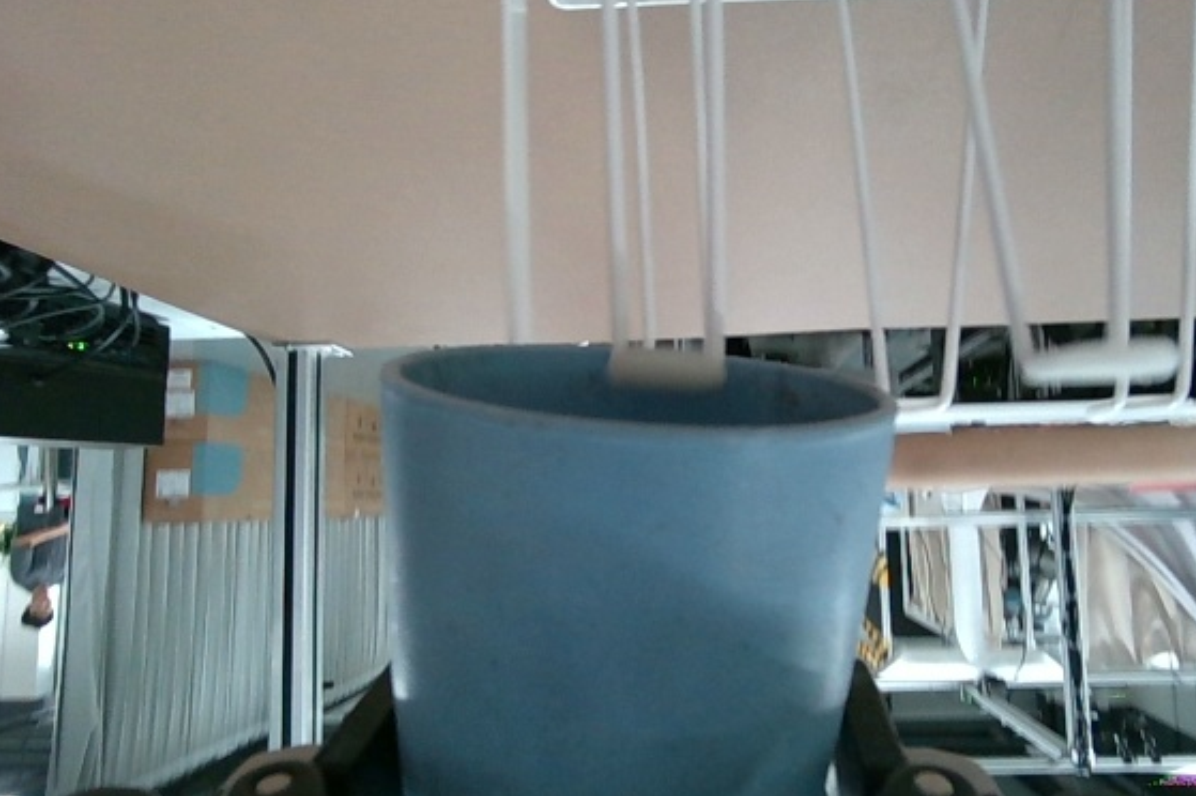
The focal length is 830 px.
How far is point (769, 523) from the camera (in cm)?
9.7
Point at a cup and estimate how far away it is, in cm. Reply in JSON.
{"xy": [642, 613], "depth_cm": 9.6}
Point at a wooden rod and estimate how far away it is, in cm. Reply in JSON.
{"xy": [1122, 452], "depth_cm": 18.3}
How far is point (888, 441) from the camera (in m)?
0.108
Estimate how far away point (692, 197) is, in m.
0.482
